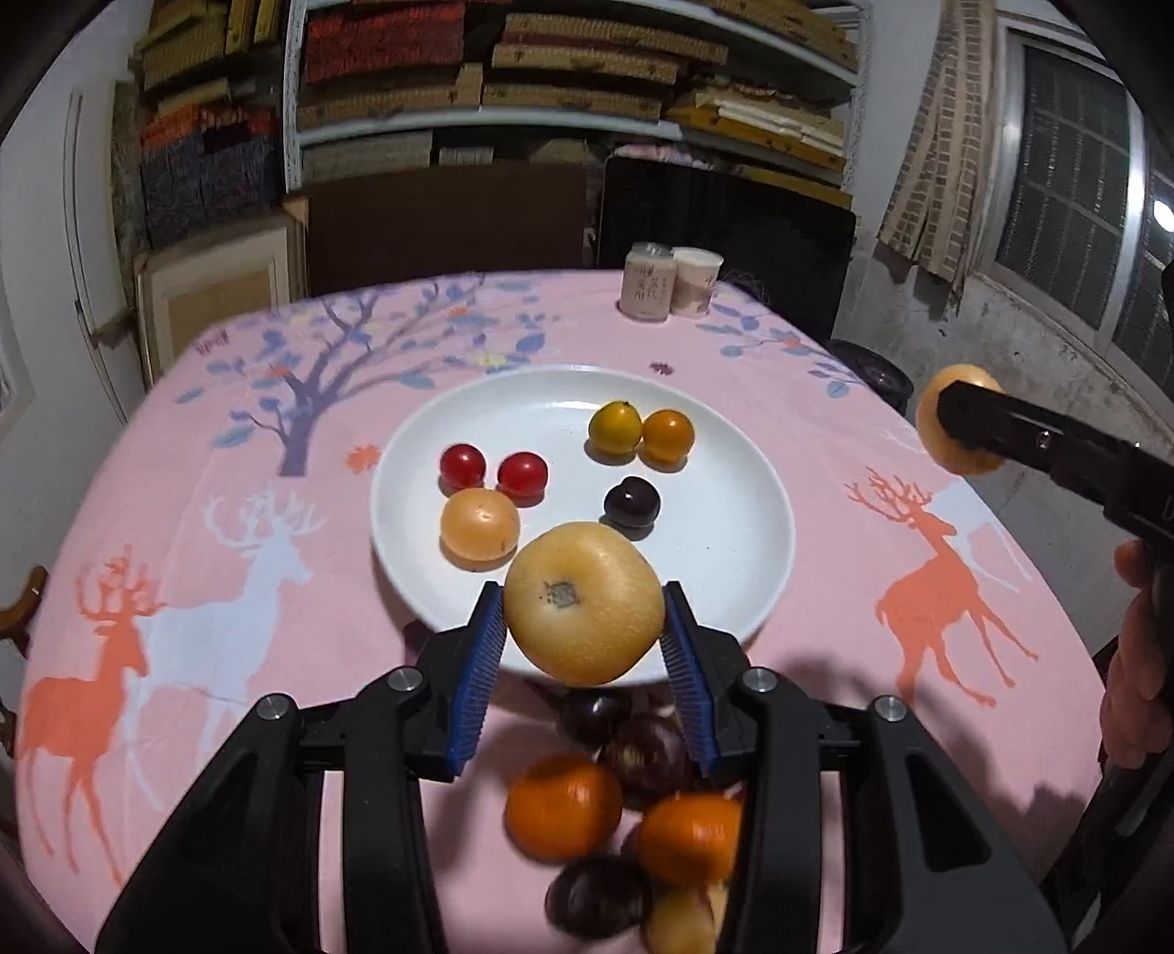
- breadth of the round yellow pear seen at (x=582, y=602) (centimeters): 4
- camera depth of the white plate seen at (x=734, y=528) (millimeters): 281
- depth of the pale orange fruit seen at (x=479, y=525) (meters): 0.23
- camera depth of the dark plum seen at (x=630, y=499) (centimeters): 26
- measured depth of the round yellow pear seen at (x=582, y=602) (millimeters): 107
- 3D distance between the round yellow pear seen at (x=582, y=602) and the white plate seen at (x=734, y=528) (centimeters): 20
